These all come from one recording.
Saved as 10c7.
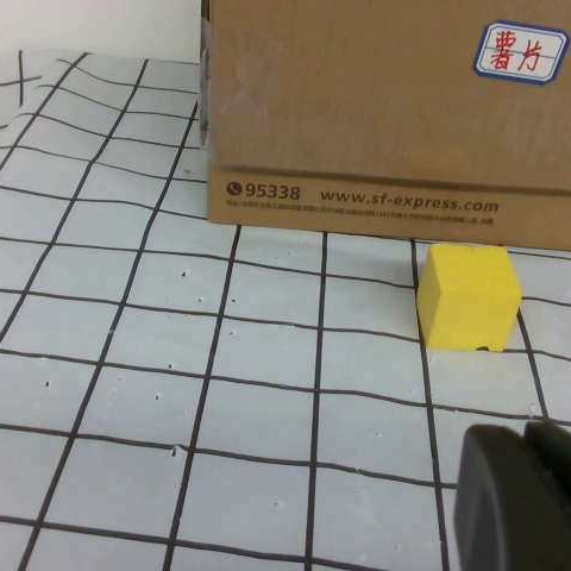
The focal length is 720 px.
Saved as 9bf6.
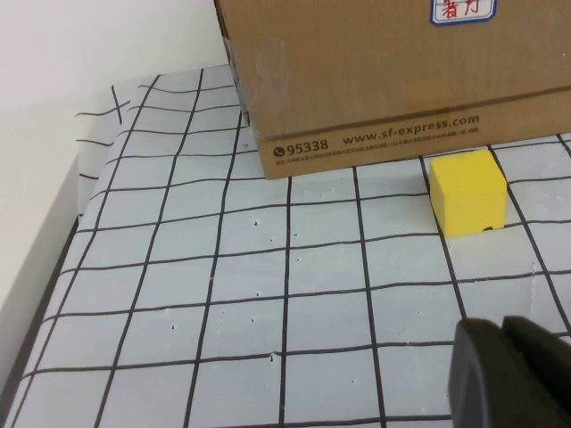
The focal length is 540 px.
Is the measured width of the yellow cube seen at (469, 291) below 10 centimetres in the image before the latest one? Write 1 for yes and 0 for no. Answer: 1
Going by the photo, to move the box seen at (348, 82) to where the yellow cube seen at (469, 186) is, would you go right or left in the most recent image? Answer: right
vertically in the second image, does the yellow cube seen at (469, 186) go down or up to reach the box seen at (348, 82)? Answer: up
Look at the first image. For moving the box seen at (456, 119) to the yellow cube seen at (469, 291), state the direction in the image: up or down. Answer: down
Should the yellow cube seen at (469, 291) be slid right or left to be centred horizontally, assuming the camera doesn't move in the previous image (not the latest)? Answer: left
